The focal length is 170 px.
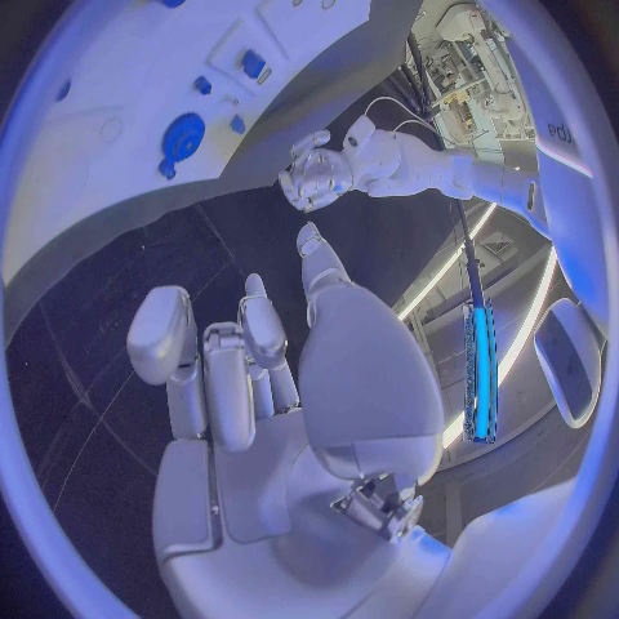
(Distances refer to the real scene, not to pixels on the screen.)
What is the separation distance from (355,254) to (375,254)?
16.2 centimetres

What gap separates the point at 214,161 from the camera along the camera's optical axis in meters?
0.257

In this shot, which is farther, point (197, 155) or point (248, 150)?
point (248, 150)

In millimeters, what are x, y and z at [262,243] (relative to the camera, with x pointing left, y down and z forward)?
(222, -286, 905)

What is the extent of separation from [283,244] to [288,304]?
0.935 feet

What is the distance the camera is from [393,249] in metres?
1.104

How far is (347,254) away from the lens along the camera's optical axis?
1039mm

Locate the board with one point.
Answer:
(128, 78)

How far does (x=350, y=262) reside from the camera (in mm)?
1062

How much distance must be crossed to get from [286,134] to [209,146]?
0.258 metres

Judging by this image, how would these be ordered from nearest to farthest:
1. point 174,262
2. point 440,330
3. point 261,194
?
point 174,262 → point 261,194 → point 440,330

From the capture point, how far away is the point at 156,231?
586mm

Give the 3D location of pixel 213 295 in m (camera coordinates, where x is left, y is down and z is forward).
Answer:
(0.415, -0.048, 0.740)

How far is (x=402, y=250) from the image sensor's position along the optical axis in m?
1.123

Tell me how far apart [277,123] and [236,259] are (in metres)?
0.679

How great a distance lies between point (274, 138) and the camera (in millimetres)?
352

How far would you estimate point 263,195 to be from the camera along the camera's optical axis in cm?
83.3
